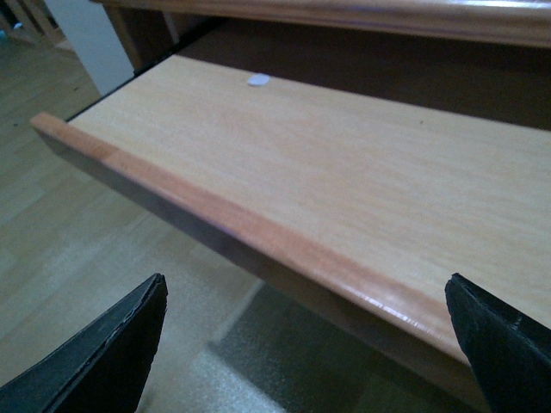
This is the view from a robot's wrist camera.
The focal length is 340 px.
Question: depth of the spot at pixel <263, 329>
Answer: 85.7 cm

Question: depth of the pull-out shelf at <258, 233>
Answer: 19.2 cm

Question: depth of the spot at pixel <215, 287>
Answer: 92.8 cm

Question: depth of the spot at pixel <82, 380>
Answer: 6.3 cm

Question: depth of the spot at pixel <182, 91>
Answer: 36.0 cm

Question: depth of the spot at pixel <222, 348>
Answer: 84.5 cm

